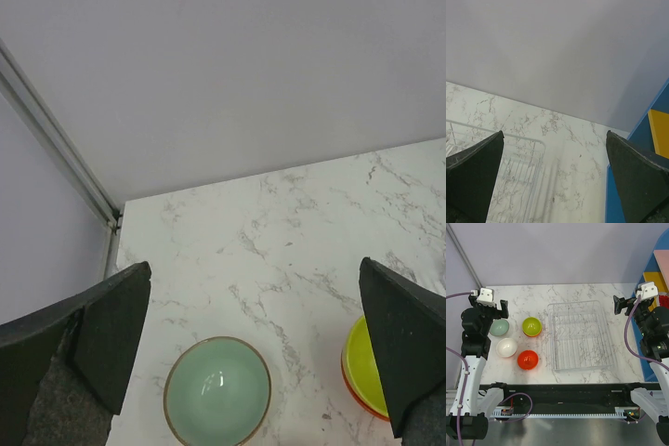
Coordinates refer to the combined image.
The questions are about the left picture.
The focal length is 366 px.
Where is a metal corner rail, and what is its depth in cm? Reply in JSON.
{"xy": [39, 121], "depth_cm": 53.2}
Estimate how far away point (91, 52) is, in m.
0.49
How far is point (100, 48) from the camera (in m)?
0.49
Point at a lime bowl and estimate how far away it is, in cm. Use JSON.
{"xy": [365, 367], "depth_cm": 41.4}
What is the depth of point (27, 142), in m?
0.51
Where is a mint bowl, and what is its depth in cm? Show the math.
Location: (217, 391)
Endpoints: (165, 390), (270, 390)
Span in the image = 270 − 165 = 105 px
Physical span ≈ 11.8 cm
Distance from the camera = focal length × physical span / span in the image = 366 × 11.8 / 105 = 41.1 cm
